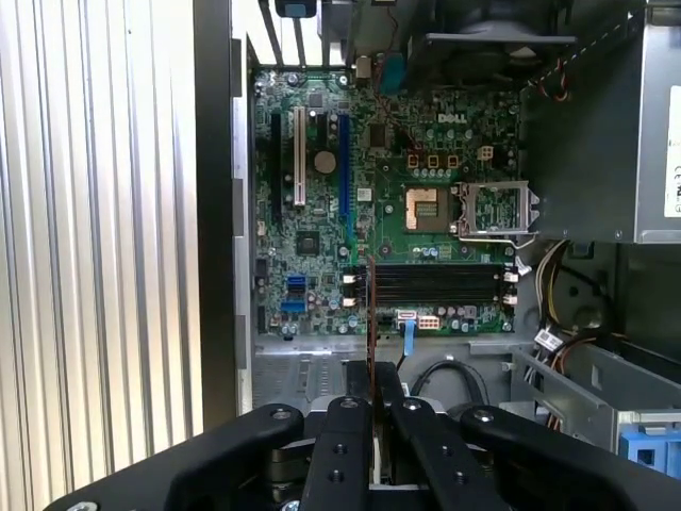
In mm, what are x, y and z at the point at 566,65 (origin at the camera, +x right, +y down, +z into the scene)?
(175, -151, 323)

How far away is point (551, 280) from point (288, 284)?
0.250m

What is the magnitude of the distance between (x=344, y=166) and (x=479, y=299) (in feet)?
0.579

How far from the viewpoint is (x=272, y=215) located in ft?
1.261

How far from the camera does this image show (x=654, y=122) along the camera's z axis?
0.250 metres

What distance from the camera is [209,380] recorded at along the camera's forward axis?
0.237 metres

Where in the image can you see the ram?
(370,310)

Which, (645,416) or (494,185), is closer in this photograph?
(645,416)

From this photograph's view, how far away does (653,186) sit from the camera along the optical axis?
253mm

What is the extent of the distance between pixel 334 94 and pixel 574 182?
21.4 centimetres

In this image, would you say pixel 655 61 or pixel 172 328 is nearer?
pixel 655 61

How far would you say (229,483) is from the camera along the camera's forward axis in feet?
0.308

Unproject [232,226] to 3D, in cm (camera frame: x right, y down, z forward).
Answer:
(-6.0, -1.9, 23.1)

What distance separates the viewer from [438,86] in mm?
333

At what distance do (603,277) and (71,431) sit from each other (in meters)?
0.548

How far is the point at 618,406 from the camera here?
1.057 feet

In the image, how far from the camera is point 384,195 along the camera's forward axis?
0.388m

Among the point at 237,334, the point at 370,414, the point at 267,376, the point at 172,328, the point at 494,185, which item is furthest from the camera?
the point at 172,328
